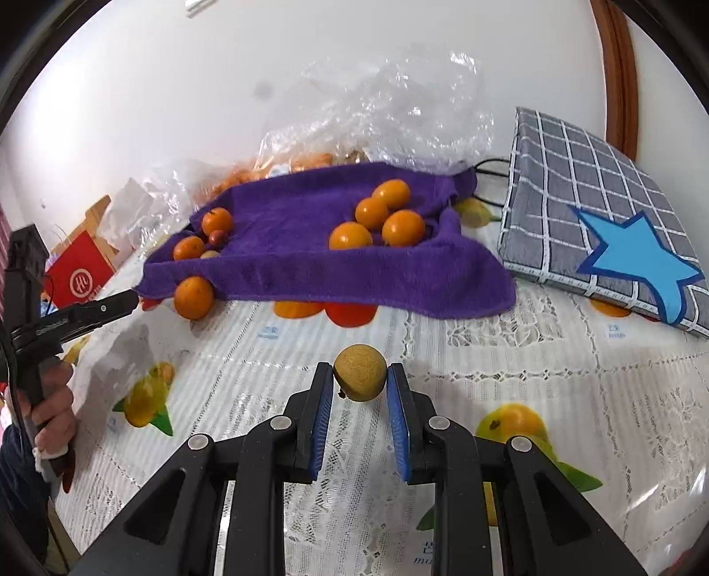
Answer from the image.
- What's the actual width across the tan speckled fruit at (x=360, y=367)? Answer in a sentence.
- Measured across, the tan speckled fruit at (x=360, y=367) comes to 2cm.
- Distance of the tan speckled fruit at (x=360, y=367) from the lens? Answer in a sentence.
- The camera sees the tan speckled fruit at (x=360, y=367) at a depth of 11cm.
